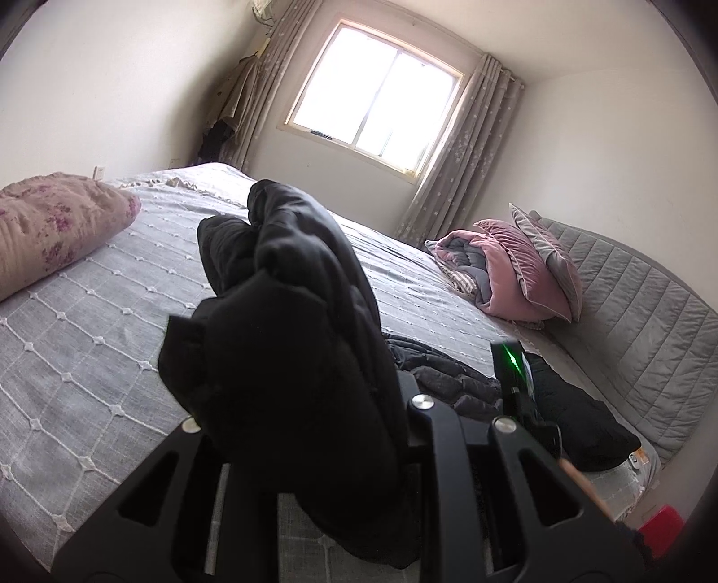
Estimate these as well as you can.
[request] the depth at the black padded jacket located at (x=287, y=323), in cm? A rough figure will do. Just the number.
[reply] 6
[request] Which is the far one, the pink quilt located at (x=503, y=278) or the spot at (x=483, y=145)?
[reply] spot at (x=483, y=145)
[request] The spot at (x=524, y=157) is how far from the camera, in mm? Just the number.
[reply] 1921
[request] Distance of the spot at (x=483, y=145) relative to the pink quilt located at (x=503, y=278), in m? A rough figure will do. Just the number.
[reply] 1.89
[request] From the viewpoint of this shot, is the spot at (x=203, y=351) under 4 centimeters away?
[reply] nope
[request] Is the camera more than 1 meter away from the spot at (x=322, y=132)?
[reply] yep
